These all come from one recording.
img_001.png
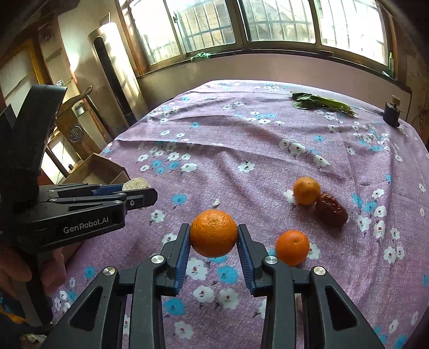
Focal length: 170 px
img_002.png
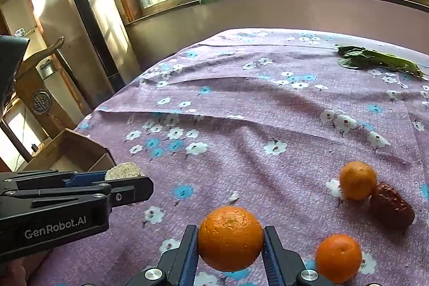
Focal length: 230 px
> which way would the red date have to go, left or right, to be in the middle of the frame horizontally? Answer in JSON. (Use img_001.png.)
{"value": "left"}
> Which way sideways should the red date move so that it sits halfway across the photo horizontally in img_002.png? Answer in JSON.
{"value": "left"}
